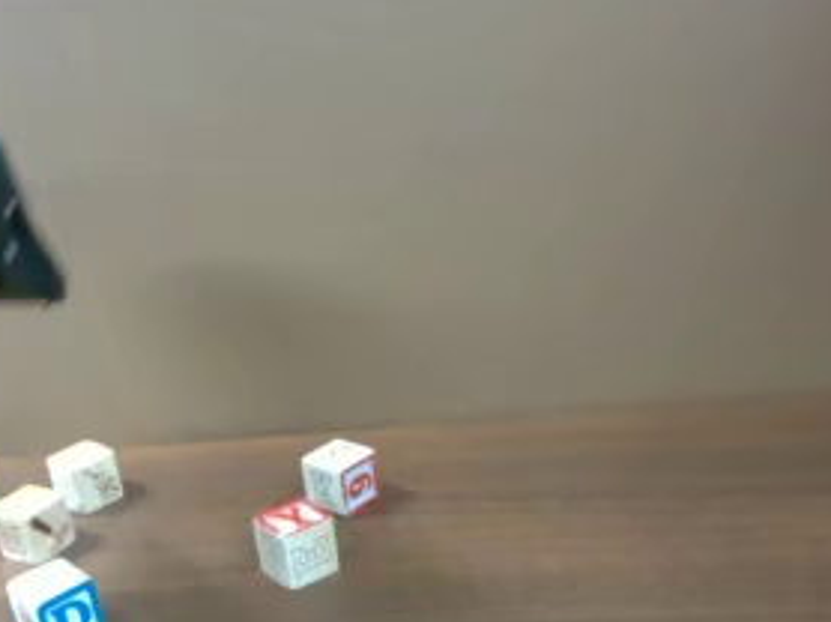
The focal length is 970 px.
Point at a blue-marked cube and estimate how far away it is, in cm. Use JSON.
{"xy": [49, 593], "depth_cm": 43.8}
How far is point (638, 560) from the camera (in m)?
0.458
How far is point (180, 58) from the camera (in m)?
0.545
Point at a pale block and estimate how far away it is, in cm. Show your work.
Pixel: (297, 539)
Edge pixels: (289, 504), (305, 584)
Size in the image = √((305 − 289)² + (584 − 504)²) = 82 px
True size ≈ 3.9 cm
Depth = focal length × true size / size in the image = 970 × 3.9 / 82 = 46.1 cm
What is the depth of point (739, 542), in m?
0.462
